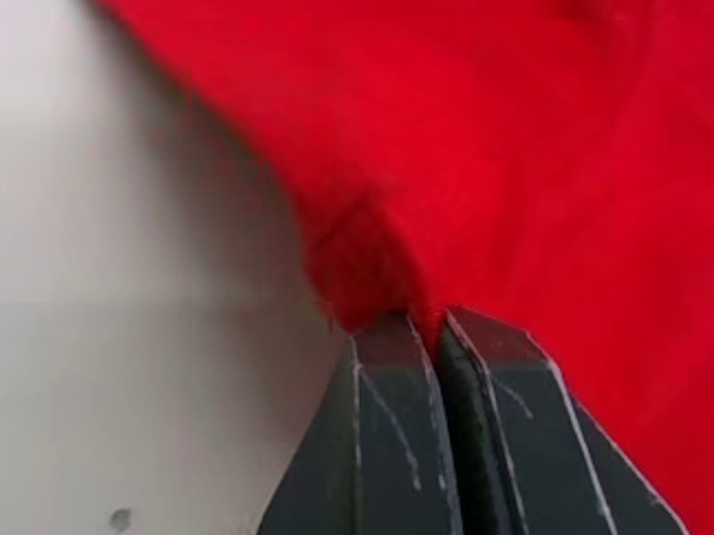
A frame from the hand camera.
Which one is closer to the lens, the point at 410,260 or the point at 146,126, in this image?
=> point at 410,260
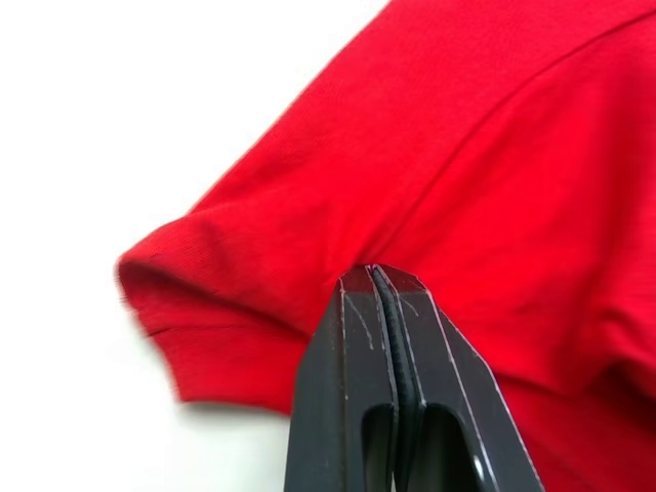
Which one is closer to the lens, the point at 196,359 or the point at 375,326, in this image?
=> point at 375,326
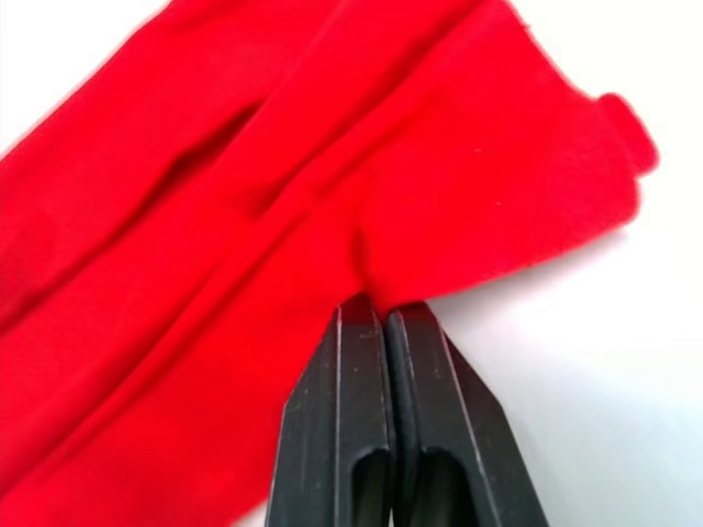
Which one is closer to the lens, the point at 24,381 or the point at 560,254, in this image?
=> point at 560,254
